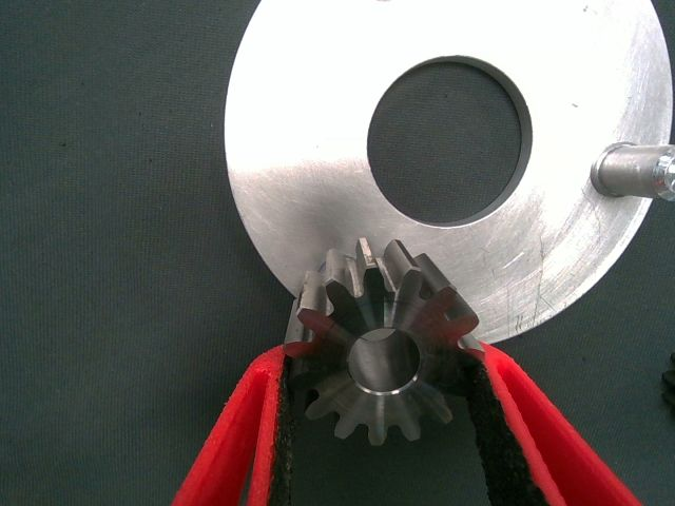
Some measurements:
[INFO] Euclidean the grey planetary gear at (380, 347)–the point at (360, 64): 7.7 centimeters
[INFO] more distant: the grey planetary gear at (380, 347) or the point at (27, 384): the point at (27, 384)
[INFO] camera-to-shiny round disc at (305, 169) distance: 11.8 centimeters
